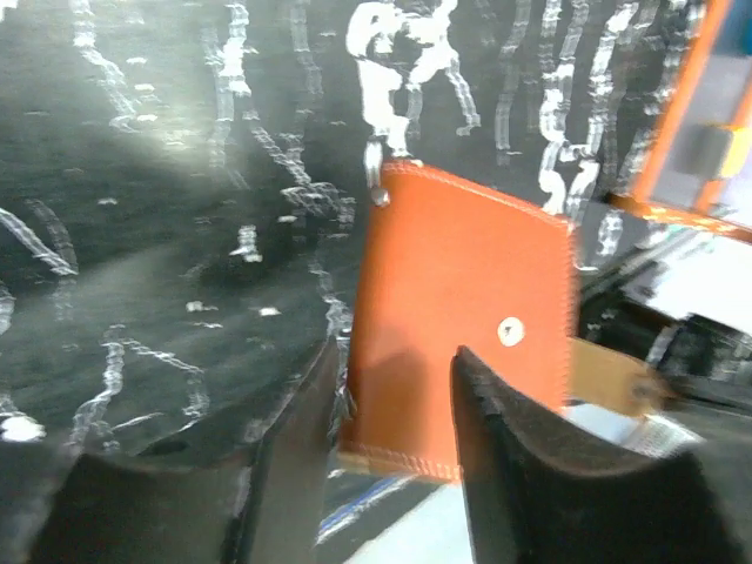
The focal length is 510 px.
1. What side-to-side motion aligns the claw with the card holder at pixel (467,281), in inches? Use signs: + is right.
1.0
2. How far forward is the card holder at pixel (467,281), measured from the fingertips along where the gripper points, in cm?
2.5
